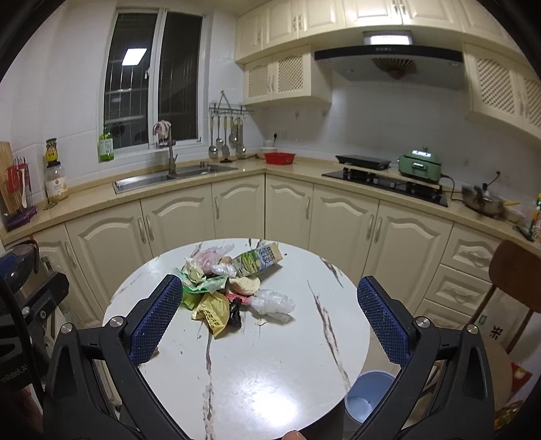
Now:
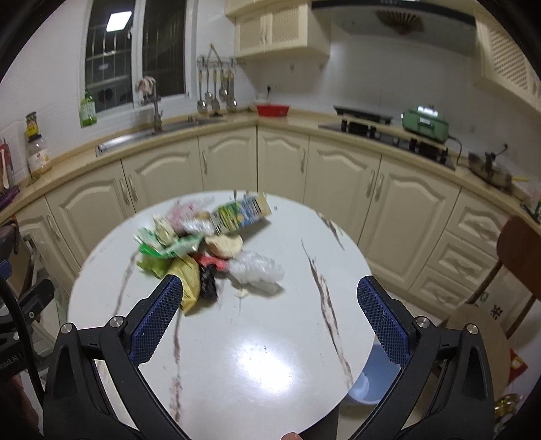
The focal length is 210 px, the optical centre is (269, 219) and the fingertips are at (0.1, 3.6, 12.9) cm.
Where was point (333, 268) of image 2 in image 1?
[334, 302]
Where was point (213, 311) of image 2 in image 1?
[237, 335]
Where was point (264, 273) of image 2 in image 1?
[280, 305]
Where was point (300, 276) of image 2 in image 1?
[306, 309]
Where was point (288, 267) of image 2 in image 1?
[297, 302]
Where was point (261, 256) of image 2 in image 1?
[276, 293]
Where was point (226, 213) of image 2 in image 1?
[247, 259]
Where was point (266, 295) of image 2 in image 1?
[280, 323]
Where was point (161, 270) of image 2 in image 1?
[192, 303]
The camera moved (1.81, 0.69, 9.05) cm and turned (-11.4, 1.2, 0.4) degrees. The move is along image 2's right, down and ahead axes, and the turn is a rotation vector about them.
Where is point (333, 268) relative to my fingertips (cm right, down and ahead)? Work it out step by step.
Match in image 1: (334, 302)
Lens distortion: too large to triangulate
Depth ≈ 33.8 cm
Right of the camera ≈ 11.0 cm
Down from the camera ≈ 8.3 cm
From the fingertips = (right, down, depth) − fingertips = (11.0, 8.3, 33.8) − (0.1, 3.6, 12.9) = (10.9, 4.7, 20.9) cm
Between the fingers? no
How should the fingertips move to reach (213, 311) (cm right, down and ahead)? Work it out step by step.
Match in image 1: (237, 335)
Lens distortion: too large to triangulate
Depth ≈ 26.8 cm
Right of the camera ≈ -7.9 cm
Down from the camera ≈ 13.1 cm
From the fingertips = (right, down, depth) − fingertips = (-7.9, 13.1, 26.8) − (0.1, 3.6, 12.9) = (-8.0, 9.5, 13.9) cm
Between the fingers? no
